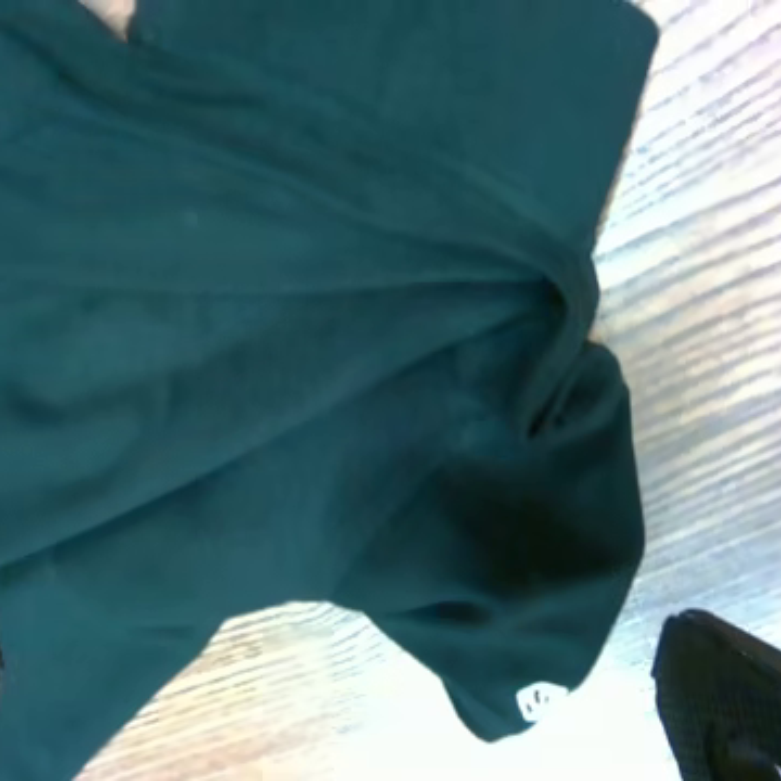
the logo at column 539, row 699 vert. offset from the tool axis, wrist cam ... Down 13.7 cm.
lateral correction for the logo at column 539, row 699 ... Right.
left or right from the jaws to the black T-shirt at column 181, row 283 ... Left.
